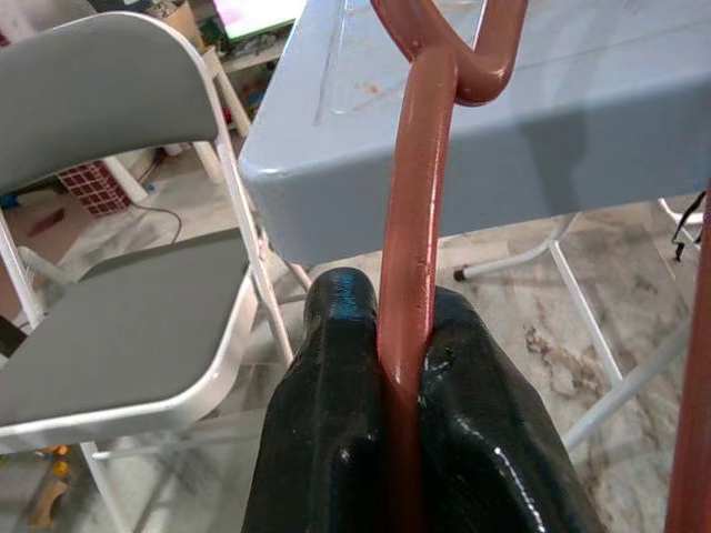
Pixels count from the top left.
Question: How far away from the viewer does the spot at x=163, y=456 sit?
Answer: 985 millimetres

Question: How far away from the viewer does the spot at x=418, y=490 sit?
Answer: 63 millimetres

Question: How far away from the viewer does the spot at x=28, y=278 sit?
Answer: 854 millimetres

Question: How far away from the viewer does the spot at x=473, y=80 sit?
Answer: 94 millimetres

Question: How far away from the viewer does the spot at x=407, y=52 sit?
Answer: 89 millimetres

